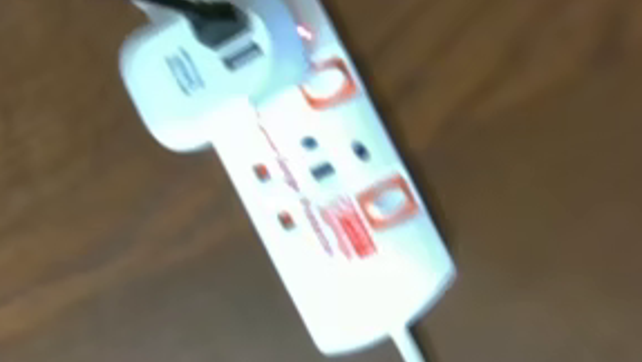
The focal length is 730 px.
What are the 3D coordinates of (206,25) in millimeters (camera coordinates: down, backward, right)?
(-53, -248, -40)

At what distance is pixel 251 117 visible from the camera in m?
0.27

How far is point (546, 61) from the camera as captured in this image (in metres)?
0.32

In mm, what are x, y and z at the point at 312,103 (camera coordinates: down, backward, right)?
(-31, -297, -5)

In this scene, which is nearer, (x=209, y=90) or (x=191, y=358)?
(x=209, y=90)

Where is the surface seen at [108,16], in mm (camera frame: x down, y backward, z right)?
(-75, -328, -98)

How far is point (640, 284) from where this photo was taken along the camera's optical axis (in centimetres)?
31.8

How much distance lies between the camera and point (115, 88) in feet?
1.08

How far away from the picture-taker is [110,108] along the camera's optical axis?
0.33 meters

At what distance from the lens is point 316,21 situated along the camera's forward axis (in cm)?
30.2

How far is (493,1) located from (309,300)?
0.482 feet

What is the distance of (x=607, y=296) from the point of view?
0.32 metres

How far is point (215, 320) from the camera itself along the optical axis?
327mm

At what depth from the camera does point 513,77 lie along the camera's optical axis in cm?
32.0

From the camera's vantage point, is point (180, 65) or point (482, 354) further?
point (482, 354)

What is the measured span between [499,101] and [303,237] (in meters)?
0.10

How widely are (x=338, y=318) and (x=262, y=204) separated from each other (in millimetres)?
56

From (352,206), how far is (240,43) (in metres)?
0.08

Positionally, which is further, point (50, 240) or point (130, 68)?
point (50, 240)

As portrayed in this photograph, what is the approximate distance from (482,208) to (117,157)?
0.536 feet
